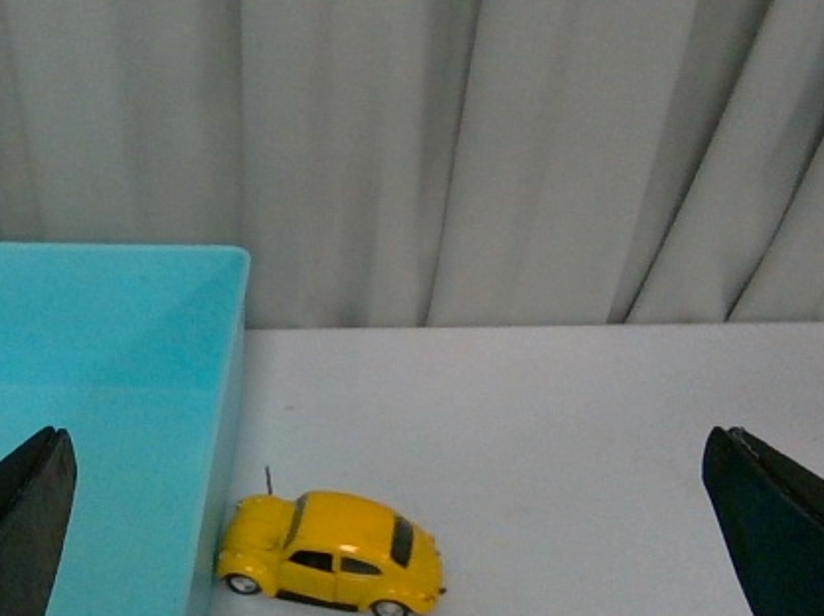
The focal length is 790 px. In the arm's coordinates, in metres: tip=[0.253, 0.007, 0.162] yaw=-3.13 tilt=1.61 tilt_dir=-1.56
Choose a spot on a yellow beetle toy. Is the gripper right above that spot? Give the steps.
Yellow beetle toy: pixel (332, 555)
Spot straight below the gripper: below the image
Offset right in the image ≈ 0.007 m
Offset up in the image ≈ 0.172 m
Image right, in the arm's axes = (cos(yaw), sin(yaw)) = (cos(-3.13), sin(-3.13)) = (-1.000, -0.012)
Image up, in the arm's axes = (-sin(yaw), cos(yaw)) = (0.012, -1.000)
Move = offset right * image right + offset up * image up = 0.007 * (-1.000, -0.012) + 0.172 * (0.012, -1.000) = (-0.005, -0.172) m
Goal = tip + move = (0.253, 0.007) + (-0.005, -0.172) = (0.248, -0.165) m
Length of the move = sqrt((-0.005)^2 + (-0.172)^2) = 0.172 m
Lined up (within 0.02 m)? 0.172 >= 0.02, so no
